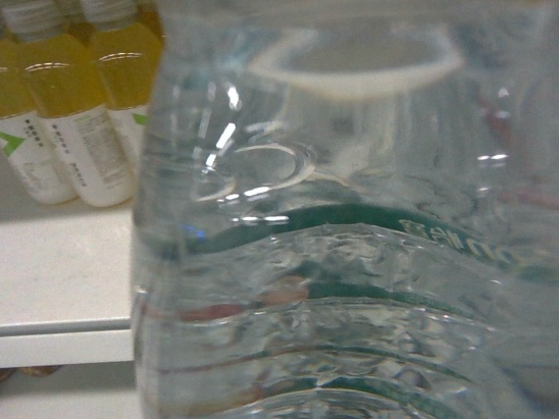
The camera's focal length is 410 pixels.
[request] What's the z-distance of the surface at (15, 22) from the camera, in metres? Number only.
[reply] 0.342
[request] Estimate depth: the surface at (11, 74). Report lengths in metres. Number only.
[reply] 0.368
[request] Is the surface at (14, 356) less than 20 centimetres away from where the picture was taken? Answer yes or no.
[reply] No
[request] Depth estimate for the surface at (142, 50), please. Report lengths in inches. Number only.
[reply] 13.3
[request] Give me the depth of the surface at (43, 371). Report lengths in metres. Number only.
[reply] 0.606
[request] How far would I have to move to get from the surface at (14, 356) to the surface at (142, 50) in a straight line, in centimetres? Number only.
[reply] 26.0
